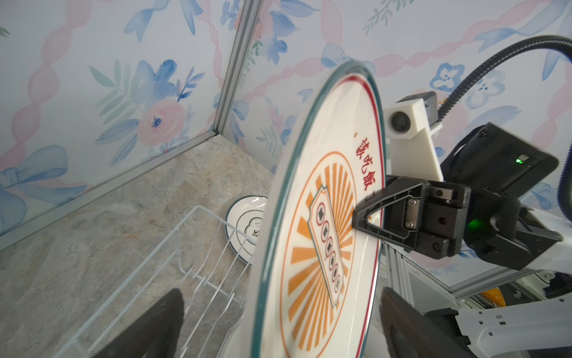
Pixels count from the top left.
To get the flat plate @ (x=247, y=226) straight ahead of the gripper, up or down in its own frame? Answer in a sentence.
For pointing at the flat plate @ (x=247, y=226), the required vertical shift in the gripper's frame is down.
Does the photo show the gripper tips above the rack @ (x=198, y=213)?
No.
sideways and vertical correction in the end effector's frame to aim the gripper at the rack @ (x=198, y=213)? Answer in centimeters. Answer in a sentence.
In the tool frame, pointing the fingers straight at the rack @ (x=198, y=213) calls for a shift of 18.8 cm to the left and 17.9 cm down.
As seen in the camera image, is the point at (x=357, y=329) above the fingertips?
No.
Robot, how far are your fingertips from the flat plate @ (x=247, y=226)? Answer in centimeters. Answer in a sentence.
The flat plate sits 41.5 cm from the gripper's fingertips.
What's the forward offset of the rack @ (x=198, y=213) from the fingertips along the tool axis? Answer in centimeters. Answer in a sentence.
Along where the gripper points, the separation between its tips and the rack is 32.9 cm.
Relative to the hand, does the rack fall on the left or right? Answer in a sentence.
To grasp the rack, the jaws have to slide left.
